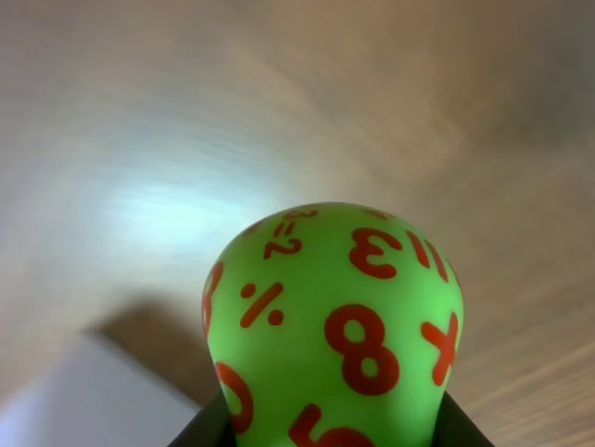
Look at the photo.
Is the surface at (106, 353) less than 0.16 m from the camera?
No.

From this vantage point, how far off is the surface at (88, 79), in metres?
0.216 m.

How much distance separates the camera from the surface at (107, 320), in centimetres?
29.2 cm.

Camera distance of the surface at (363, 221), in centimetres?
8.1 cm.

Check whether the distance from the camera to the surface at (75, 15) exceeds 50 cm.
No.

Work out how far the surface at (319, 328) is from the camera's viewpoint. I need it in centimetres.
6.7 cm.

